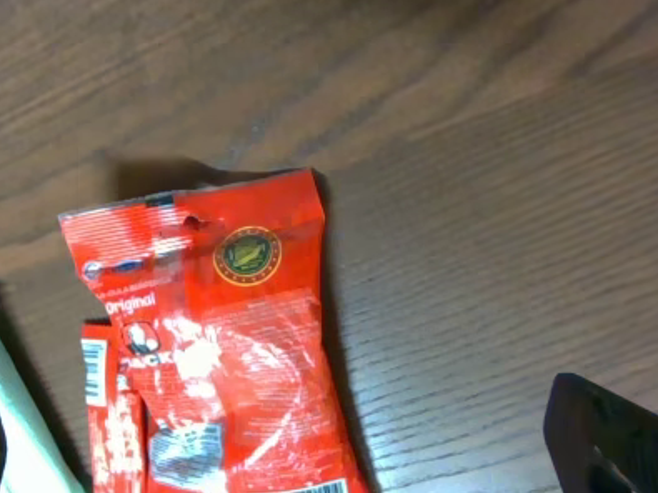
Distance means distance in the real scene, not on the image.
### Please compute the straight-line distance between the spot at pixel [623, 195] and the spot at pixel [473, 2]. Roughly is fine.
about 100 millimeters

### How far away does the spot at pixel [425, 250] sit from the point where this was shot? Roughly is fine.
about 246 millimeters

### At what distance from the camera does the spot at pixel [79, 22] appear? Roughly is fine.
about 250 millimeters

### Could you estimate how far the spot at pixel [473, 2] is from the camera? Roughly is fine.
about 232 millimeters

